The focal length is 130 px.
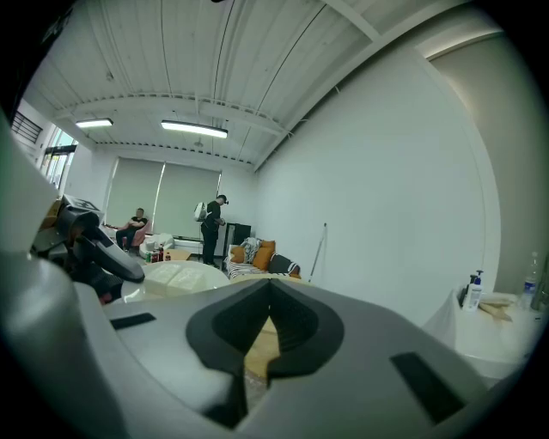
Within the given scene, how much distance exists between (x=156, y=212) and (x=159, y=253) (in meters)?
2.508

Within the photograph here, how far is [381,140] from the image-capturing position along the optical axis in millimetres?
708

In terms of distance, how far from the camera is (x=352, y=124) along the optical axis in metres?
0.932

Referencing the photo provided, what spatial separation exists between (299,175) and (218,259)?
2750mm

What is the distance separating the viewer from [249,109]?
165.0 cm

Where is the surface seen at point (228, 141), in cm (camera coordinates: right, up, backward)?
(-102.1, 175.0, -257.0)

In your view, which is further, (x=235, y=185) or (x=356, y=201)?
(x=235, y=185)

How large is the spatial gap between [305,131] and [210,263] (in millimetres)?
3120

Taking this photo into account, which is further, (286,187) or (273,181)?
(273,181)

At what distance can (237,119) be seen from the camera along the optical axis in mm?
1707

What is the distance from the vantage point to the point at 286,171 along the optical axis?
206.6cm

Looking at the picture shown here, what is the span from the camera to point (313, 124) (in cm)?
149.3

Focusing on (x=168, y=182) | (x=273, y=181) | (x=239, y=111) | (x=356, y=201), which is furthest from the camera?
(x=168, y=182)

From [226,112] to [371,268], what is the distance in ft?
8.470

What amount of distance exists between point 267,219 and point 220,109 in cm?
209.2

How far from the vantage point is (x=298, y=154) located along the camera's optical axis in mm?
1772

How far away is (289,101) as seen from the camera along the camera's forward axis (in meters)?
1.463

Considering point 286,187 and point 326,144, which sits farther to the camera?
point 286,187

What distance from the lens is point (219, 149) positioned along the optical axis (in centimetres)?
290.8

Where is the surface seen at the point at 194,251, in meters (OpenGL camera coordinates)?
(-2.132, -0.856, -3.122)

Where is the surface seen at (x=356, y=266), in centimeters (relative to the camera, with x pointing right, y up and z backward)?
(59.6, -34.7, -83.5)

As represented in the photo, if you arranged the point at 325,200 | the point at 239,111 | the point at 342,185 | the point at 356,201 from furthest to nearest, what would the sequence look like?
the point at 239,111
the point at 325,200
the point at 342,185
the point at 356,201

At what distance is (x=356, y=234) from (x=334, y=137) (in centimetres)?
99.9
